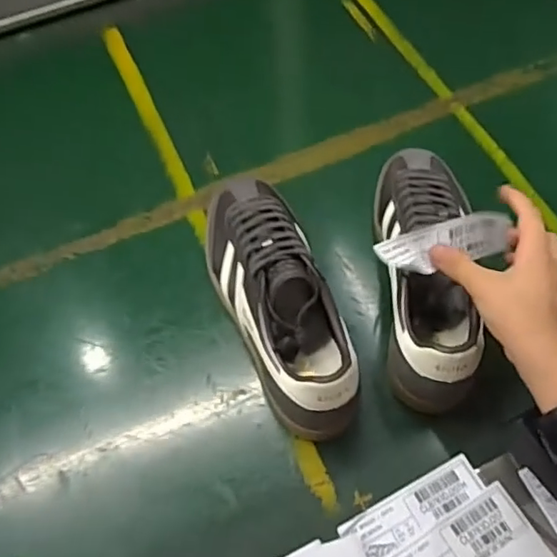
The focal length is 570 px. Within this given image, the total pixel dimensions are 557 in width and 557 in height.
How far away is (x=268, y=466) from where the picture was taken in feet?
1.628

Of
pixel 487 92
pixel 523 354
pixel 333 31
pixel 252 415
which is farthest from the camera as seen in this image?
pixel 333 31

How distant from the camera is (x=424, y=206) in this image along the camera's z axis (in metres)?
0.529

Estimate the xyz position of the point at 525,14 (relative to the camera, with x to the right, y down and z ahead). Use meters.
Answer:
(0.422, -0.450, 0.967)

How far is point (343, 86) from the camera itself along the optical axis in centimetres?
115.0

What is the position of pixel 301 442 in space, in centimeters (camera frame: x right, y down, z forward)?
(2.1, 14.6, 50.6)

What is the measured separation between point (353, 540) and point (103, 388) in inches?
10.49

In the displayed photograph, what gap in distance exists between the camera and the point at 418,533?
17.29 inches

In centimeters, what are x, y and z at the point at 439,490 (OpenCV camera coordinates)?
(12.9, 17.0, 45.4)

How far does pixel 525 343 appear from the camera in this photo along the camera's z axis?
0.412 m

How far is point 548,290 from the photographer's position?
422 millimetres

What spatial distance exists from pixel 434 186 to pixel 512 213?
116 mm

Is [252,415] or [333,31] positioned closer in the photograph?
[252,415]

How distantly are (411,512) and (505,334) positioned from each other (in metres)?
0.158

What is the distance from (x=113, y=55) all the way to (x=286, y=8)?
40.2 centimetres

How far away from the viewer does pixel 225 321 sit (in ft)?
1.881

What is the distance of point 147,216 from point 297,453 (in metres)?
0.306

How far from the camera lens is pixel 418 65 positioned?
0.743 m

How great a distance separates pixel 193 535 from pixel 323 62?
0.935 m

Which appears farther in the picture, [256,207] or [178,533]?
[256,207]

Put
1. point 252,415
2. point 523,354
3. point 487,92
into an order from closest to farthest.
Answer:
point 523,354 < point 252,415 < point 487,92

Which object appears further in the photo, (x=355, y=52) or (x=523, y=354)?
(x=355, y=52)

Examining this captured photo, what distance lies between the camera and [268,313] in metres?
0.476
